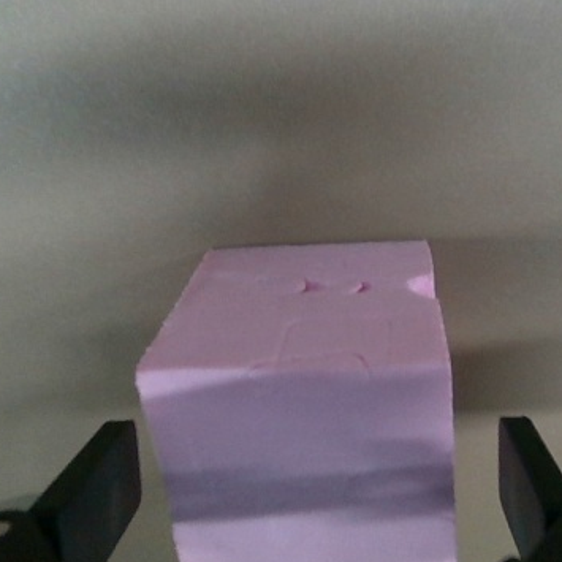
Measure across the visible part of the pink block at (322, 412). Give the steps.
True size: about 5.8 cm
Edges: (147, 417), (452, 410)
Size in the image = sqrt((452 - 147)^2 + (417 - 410)^2) = 305 px
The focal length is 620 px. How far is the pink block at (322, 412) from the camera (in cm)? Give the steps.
Depth = focal length * true size / size in the image = 620 * 5.8 / 305 = 11.8 cm
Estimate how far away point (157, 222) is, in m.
0.170
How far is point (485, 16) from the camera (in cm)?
14.9
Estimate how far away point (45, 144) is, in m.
0.163
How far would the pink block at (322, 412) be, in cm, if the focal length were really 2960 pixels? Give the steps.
Depth = focal length * true size / size in the image = 2960 * 5.8 / 305 = 56.3 cm
